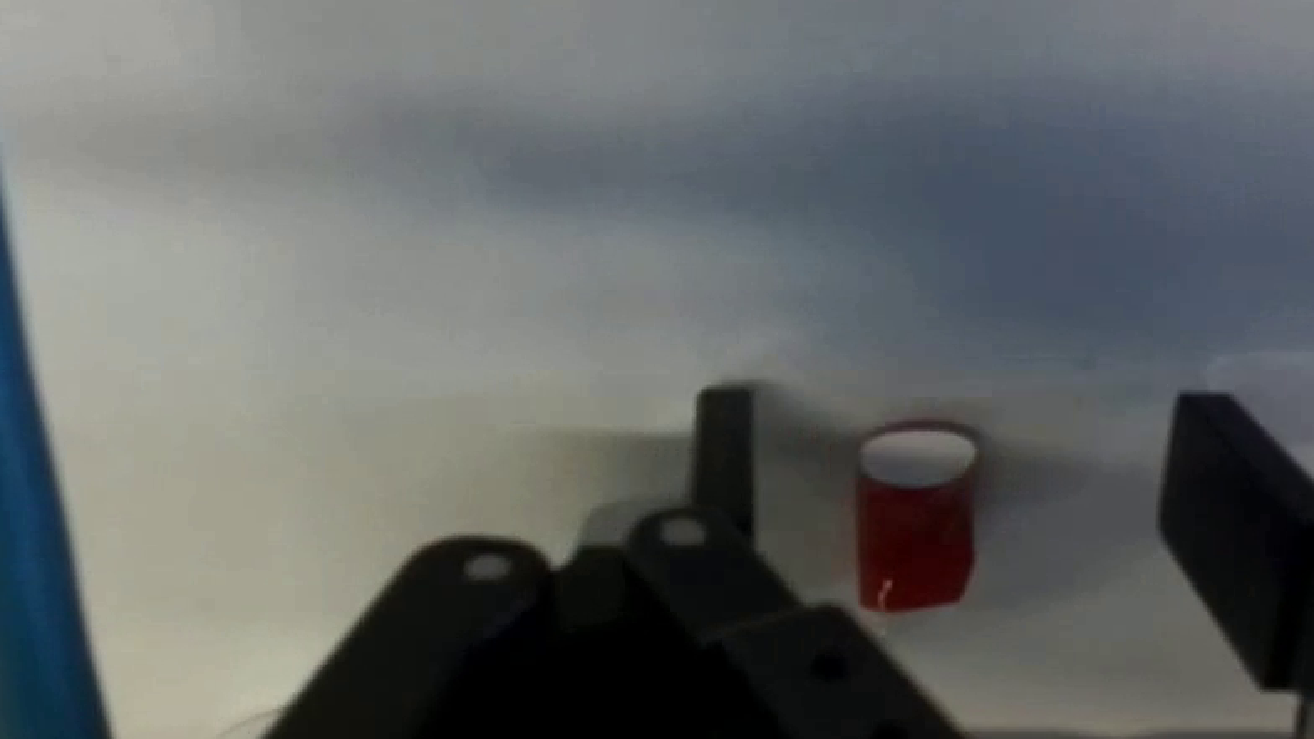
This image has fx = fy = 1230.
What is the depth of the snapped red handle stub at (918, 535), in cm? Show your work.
Physical size ≈ 2.8 cm
Endpoints: (918, 421), (918, 607)
Size in the image = 607 − 421 = 186 px
Depth = focal length × physical size ÷ size in the image = 1230 × 2.8 ÷ 186 = 18.5 cm
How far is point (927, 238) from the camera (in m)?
0.154
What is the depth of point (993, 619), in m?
0.203
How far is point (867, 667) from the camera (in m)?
0.095
